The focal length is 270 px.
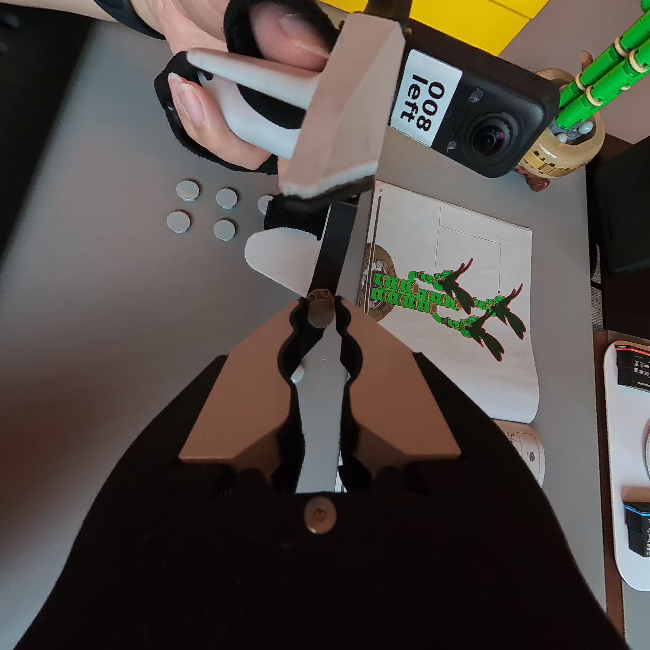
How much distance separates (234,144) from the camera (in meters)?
0.141

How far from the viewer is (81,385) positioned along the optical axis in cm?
17.5

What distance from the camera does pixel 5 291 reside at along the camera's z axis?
6.82 inches

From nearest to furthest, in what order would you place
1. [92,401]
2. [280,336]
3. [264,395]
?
[264,395] → [280,336] → [92,401]

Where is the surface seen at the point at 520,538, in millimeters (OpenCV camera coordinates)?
(36, 39, 50)

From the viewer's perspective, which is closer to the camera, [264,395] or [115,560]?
[115,560]

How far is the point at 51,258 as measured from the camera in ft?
0.596

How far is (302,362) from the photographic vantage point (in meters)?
0.210

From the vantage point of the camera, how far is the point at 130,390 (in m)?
0.181

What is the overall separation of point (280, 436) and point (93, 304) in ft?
0.620

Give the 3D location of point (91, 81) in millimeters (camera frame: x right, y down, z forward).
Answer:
(-175, -183, 205)

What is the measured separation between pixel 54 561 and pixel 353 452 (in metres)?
0.211

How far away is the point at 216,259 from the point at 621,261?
40.5 cm

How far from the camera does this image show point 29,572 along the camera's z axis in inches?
6.10

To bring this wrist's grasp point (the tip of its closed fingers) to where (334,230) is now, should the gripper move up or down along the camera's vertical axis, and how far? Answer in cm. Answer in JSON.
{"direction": "up", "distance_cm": 4.1}

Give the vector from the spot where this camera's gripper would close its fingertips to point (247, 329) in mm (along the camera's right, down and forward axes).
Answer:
(-57, 17, 52)

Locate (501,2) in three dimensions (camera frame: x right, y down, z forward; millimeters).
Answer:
(162, -295, 250)

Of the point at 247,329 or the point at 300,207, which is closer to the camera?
the point at 300,207

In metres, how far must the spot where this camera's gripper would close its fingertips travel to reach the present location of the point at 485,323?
0.181

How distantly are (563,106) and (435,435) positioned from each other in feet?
1.108

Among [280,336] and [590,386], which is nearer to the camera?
[280,336]

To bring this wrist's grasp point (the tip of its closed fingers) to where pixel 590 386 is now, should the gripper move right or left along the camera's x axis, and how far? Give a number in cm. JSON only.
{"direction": "right", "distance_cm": 26.7}

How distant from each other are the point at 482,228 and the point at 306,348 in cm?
23.2

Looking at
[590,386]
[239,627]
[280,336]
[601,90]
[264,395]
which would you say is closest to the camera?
[239,627]

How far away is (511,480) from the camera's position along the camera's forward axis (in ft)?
0.193

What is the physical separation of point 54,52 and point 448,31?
1.126ft

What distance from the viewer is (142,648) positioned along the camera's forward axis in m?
0.037
